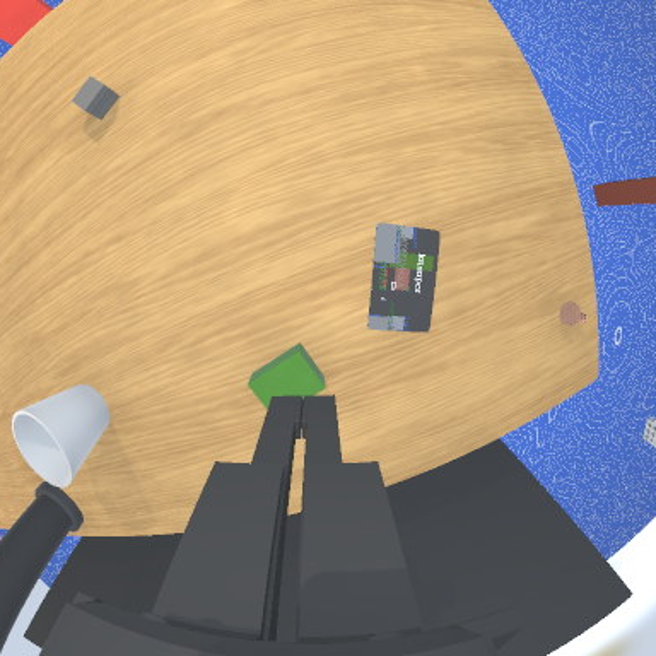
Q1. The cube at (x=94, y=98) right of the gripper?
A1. no

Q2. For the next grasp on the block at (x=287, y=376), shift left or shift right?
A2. left

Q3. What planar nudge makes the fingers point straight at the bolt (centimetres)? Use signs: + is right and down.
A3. +25.3, -2.7

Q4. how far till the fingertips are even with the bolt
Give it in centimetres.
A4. 9.5

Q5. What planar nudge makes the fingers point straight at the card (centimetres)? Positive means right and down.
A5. +7.6, -5.1

